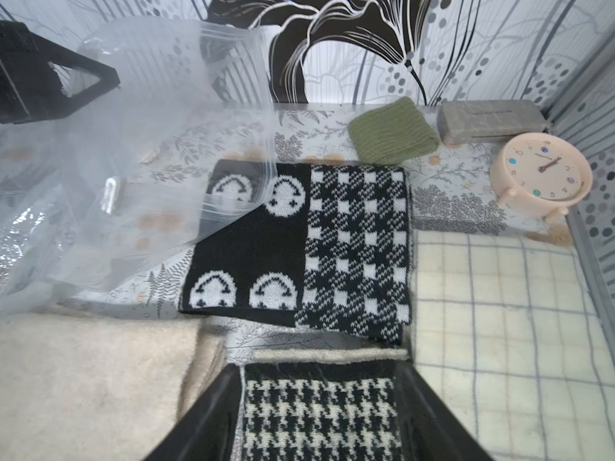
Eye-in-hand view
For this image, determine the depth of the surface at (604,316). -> 36.9 centimeters
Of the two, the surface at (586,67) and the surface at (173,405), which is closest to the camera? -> the surface at (173,405)
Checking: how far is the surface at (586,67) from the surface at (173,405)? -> 75.1 centimeters
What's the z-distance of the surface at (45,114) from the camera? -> 23.8 centimeters
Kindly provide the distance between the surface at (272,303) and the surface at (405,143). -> 29.9 centimeters
